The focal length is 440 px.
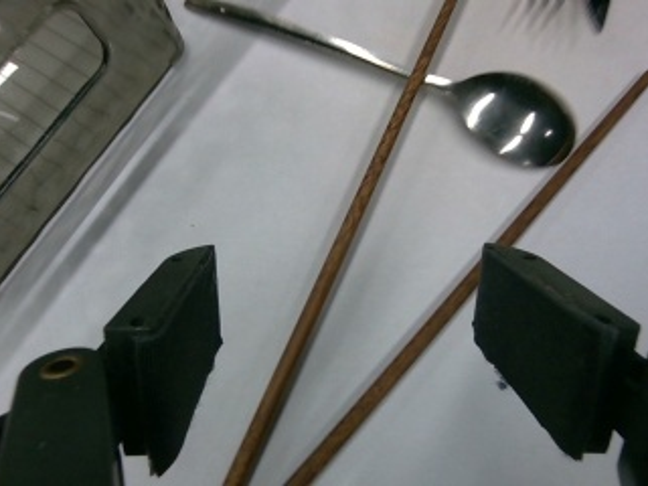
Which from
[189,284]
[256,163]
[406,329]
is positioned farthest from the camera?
[256,163]

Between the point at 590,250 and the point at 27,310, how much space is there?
22.3cm

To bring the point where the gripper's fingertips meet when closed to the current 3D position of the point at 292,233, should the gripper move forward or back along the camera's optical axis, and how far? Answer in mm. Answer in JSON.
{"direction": "forward", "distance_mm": 63}

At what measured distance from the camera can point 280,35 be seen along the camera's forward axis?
0.200m

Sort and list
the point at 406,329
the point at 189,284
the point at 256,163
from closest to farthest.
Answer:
the point at 189,284
the point at 406,329
the point at 256,163

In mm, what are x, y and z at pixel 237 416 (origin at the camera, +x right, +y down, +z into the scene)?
(-32, 64, 160)

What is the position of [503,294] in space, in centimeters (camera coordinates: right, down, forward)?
(3.7, 1.1, 9.1)

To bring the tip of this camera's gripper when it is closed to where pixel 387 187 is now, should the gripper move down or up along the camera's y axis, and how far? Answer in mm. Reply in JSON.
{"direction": "up", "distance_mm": 30}

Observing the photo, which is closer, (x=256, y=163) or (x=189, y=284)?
(x=189, y=284)

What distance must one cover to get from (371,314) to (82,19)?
0.145 meters

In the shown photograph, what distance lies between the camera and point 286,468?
155 millimetres

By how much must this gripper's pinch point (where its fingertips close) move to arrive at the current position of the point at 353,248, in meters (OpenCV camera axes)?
(0.005, -0.006, 0.060)

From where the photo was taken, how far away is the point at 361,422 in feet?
0.516

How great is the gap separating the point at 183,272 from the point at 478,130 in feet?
0.468

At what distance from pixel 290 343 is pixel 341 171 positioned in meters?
0.072

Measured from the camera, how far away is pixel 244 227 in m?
0.179

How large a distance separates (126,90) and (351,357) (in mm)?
141

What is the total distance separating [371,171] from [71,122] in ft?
0.383

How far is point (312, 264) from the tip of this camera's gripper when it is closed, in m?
0.061

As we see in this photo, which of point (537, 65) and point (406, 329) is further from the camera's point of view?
point (537, 65)

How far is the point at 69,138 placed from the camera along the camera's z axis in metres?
0.167

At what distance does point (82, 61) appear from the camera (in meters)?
0.154

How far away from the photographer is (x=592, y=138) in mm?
179

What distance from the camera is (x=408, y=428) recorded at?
0.157m

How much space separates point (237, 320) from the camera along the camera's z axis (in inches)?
6.66

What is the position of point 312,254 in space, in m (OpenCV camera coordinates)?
(-0.004, 0.004, 0.174)

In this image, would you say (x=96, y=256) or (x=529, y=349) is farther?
(x=96, y=256)
